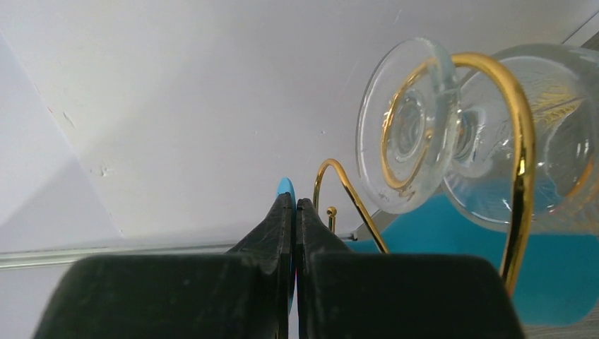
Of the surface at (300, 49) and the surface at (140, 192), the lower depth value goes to the surface at (300, 49).
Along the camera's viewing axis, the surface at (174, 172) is 50.4 cm out.
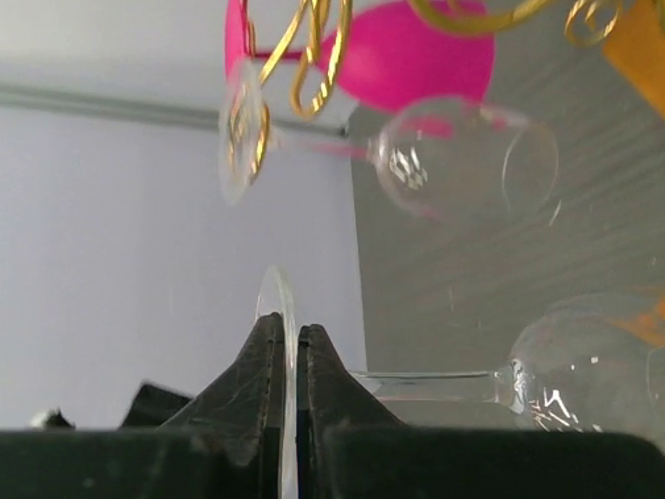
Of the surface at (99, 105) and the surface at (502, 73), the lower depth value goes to the surface at (502, 73).
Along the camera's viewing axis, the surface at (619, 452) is 3.5 cm out.
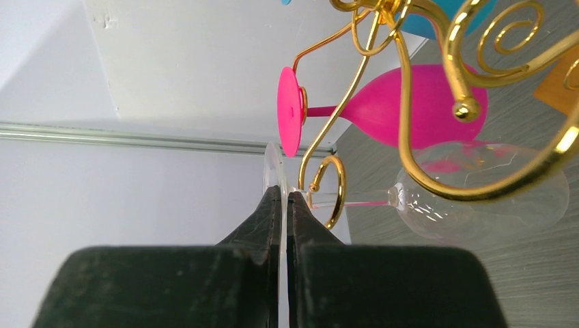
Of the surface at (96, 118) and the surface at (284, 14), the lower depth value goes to the surface at (284, 14).
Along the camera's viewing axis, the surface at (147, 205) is 73.8 cm out.
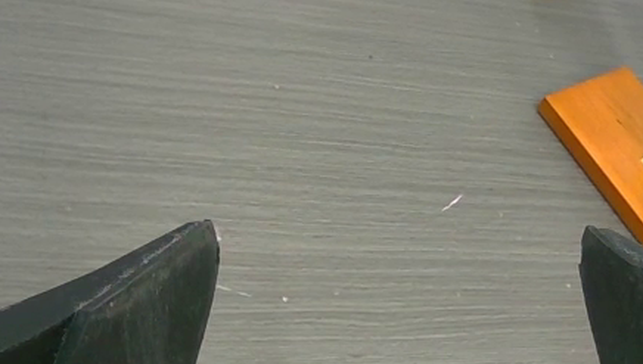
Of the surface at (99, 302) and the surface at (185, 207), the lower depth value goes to the surface at (99, 302).
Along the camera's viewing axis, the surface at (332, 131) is 53.0 cm out.
